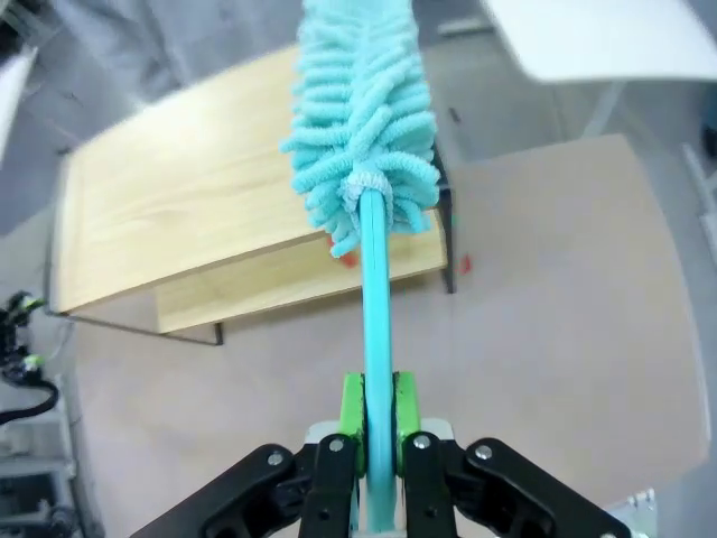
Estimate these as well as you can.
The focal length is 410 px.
Prompt: Given pixel (418, 238) and the top board at (191, 213), return the one closer to the camera.
[1] the top board at (191, 213)
[2] pixel (418, 238)
Response: 1

Prompt: Given pixel (247, 90) and pixel (670, 278), return the one closer to the camera.
[1] pixel (247, 90)
[2] pixel (670, 278)
Response: 1

Prompt: Given pixel (552, 225) and pixel (391, 206), return the one closer to the camera.
[1] pixel (391, 206)
[2] pixel (552, 225)
Response: 1

Prompt: distance from camera to pixel (669, 416)?
[1] 236 millimeters
[2] 482 millimeters
Response: 2

